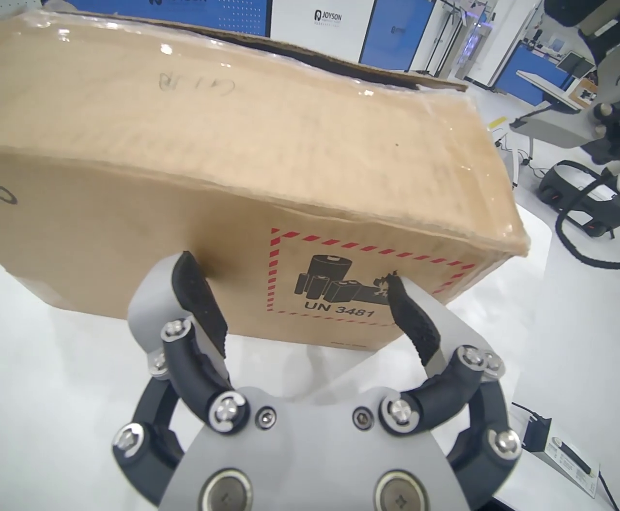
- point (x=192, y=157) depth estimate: 8.3 cm
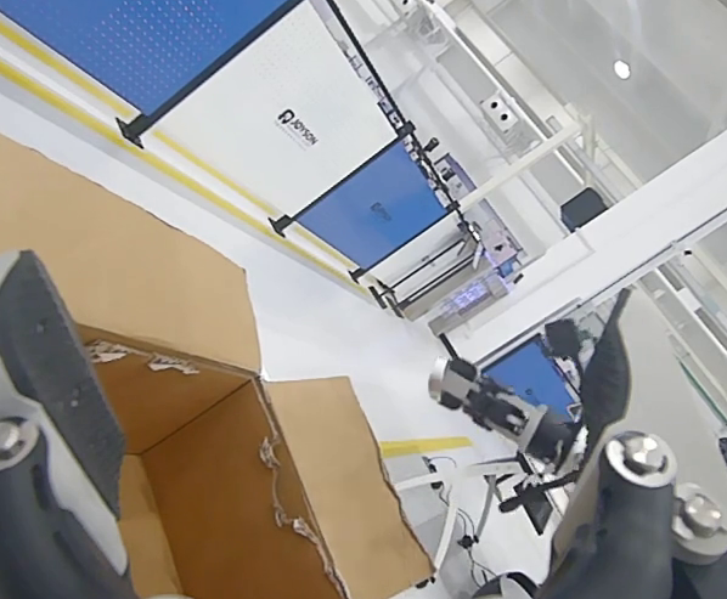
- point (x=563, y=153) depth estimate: 792.3 cm
